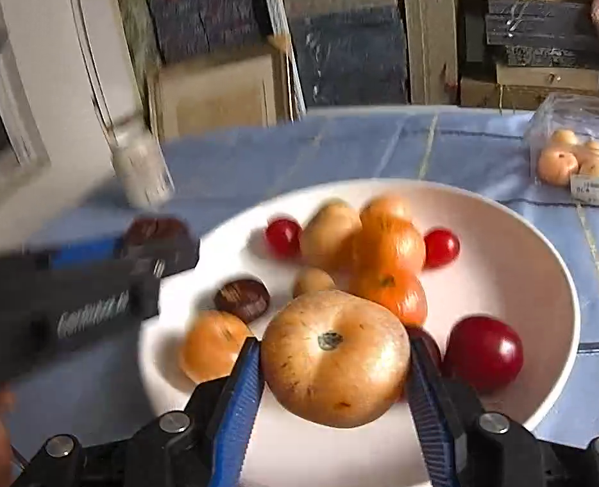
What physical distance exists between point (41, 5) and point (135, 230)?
1.48m

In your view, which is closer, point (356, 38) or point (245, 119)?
point (356, 38)

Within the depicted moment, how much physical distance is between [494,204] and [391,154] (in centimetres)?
20.3

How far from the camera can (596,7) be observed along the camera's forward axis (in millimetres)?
756

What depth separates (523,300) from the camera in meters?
0.21

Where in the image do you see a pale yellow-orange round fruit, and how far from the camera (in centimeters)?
(335,357), 10.6 centimeters

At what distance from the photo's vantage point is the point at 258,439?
0.596ft

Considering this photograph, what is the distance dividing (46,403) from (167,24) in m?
1.64

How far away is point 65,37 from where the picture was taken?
3.767ft

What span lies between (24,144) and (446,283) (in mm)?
1514

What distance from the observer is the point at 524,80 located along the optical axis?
99.2 cm

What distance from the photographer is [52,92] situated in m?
1.17

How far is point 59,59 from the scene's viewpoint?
1159 mm

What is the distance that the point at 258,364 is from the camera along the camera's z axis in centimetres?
11.4

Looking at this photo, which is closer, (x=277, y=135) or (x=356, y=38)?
(x=277, y=135)

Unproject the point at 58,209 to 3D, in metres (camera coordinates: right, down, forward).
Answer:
(-0.890, -0.127, 1.251)

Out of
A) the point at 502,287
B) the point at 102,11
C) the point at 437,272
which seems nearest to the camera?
the point at 502,287

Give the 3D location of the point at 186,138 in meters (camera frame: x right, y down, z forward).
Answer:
(-0.208, -0.190, 0.684)
